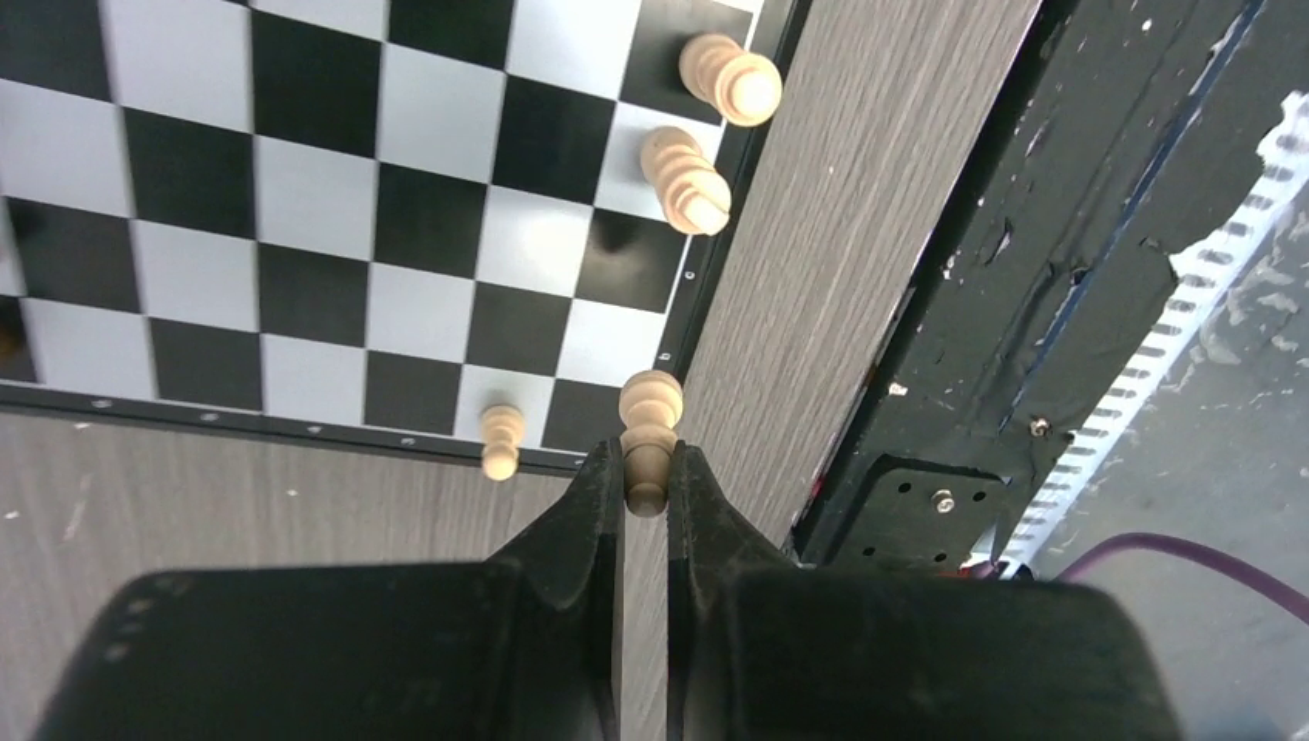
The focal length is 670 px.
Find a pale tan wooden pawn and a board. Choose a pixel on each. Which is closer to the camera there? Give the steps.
Pale tan wooden pawn: pixel (729, 76), depth: about 14.9 cm
Board: pixel (343, 247), depth: about 20.1 cm
Compare the depths: 14.9 < 20.1
Closer to the camera: pale tan wooden pawn
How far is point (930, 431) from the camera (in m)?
0.294
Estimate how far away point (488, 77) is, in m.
0.182
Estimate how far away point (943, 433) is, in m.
0.295
